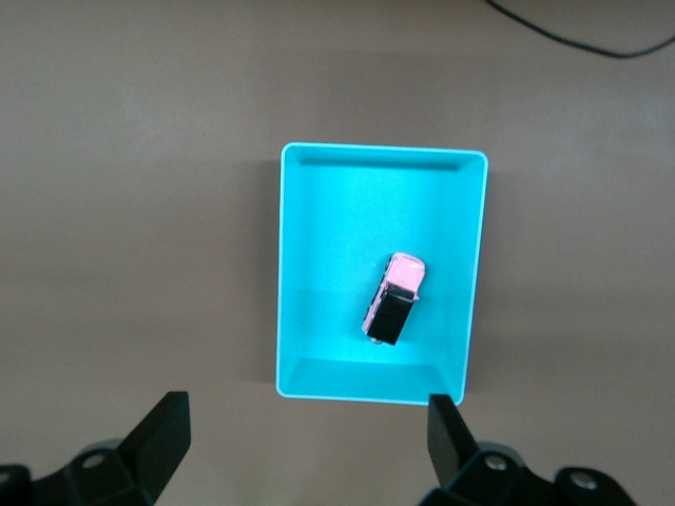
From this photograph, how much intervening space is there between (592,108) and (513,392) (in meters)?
0.42

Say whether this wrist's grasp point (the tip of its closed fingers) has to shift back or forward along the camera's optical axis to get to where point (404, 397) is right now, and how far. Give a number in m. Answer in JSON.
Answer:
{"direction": "forward", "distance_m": 0.358}

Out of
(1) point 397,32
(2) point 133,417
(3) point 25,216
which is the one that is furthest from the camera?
(2) point 133,417

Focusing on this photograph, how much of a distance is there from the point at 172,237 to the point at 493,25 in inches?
20.99

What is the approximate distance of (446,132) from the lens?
56.3cm

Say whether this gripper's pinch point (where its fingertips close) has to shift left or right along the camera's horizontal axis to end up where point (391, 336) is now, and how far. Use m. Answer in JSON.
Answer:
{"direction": "right", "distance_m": 0.083}

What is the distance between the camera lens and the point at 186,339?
0.62 metres

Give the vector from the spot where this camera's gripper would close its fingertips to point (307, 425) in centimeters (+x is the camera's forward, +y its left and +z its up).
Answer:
(47.7, 4.0, -20.9)

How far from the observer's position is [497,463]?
0.10 m

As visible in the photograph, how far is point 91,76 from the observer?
22.19 inches

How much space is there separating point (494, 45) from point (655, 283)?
0.41 m

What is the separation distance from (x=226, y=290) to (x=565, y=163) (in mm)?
519

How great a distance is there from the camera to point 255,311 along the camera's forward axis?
2.014ft

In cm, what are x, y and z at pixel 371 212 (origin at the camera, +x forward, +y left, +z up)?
(58.5, -4.5, 6.1)

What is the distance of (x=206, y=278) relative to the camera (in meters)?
0.61

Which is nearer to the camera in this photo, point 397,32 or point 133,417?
point 397,32

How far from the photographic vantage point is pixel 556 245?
0.58 meters

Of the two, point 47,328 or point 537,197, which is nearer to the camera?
point 537,197

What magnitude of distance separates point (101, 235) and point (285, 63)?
0.37 metres

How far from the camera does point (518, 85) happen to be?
0.55 meters

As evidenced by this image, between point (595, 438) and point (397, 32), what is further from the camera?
point (595, 438)

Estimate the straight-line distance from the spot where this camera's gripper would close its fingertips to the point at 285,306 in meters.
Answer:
0.38

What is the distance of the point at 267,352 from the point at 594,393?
1.650 ft

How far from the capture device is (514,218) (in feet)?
1.90

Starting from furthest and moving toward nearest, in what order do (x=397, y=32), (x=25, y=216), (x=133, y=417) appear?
(x=133, y=417), (x=25, y=216), (x=397, y=32)

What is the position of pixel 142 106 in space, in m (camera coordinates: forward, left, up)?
(0.569, 0.277, 0.208)

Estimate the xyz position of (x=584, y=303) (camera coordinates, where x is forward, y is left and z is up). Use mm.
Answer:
(595, -360, -71)
